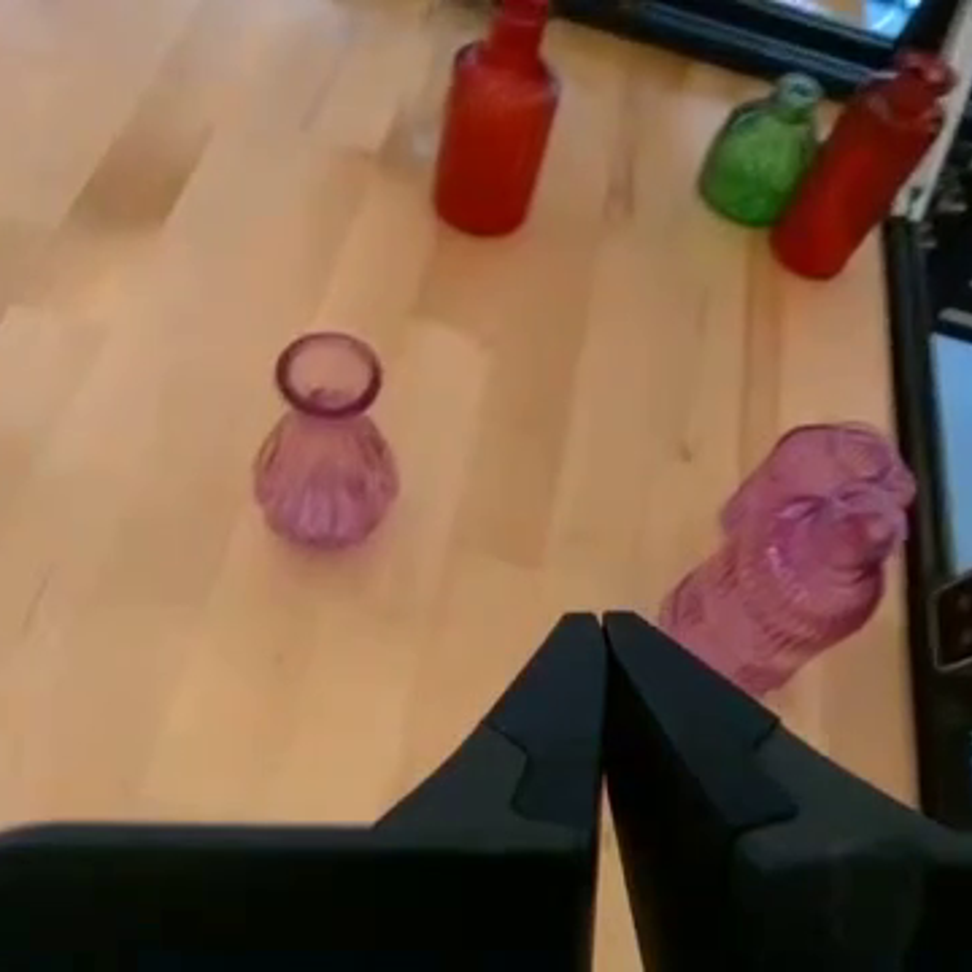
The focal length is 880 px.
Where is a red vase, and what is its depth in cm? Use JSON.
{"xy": [500, 103], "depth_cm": 44.4}
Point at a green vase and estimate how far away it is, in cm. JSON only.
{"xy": [760, 157], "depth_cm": 53.8}
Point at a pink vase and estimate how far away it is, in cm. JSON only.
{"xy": [328, 463], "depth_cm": 34.1}
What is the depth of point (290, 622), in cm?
37.8
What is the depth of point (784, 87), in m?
0.526
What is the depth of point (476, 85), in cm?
44.3
